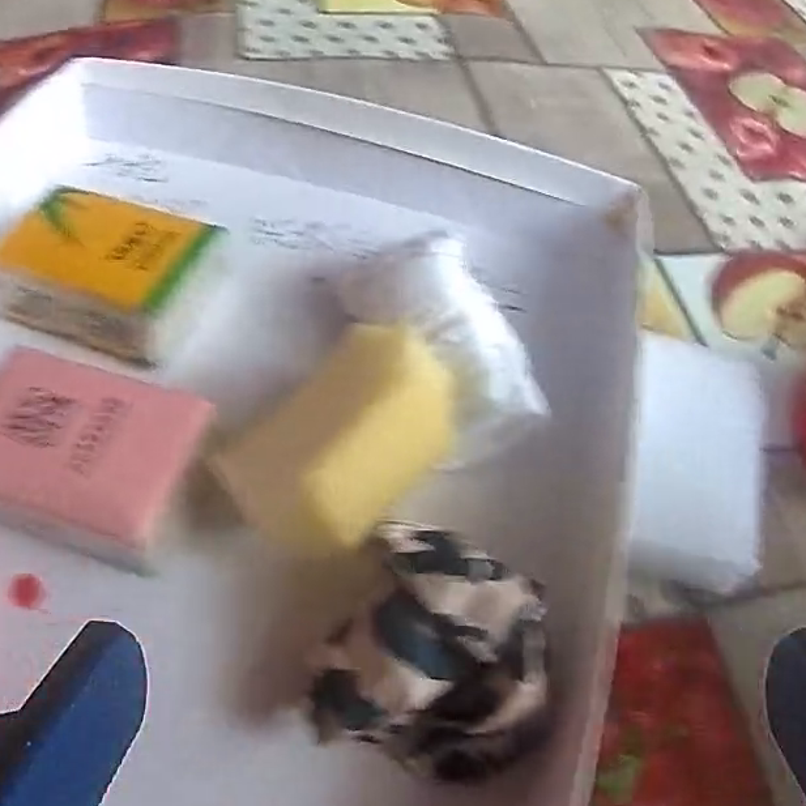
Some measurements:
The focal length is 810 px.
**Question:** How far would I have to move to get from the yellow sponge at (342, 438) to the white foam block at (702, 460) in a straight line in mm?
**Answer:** 124 mm

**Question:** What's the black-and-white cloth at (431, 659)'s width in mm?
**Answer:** 53 mm

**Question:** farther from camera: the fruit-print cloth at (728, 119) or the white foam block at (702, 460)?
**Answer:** the fruit-print cloth

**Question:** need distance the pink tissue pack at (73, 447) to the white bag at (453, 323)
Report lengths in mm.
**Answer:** 117 mm

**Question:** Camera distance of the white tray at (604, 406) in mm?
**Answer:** 253 mm

